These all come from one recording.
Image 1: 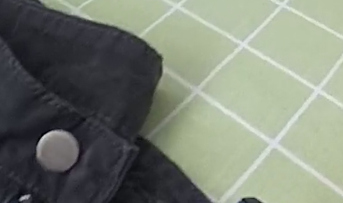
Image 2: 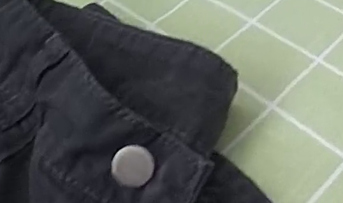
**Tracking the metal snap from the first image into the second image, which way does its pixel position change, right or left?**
right

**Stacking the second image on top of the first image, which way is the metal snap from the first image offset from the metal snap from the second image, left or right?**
left

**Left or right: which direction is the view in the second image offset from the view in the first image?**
left

